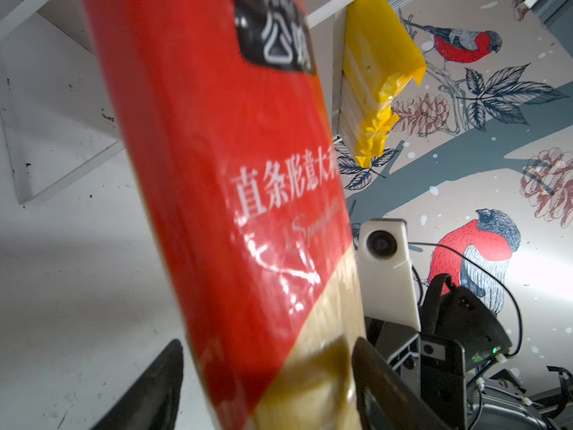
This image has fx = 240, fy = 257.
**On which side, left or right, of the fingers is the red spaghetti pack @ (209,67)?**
Left

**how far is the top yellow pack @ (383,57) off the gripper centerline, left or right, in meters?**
Right 0.090 meters

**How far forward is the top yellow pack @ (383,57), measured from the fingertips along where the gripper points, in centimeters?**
14.6 centimeters

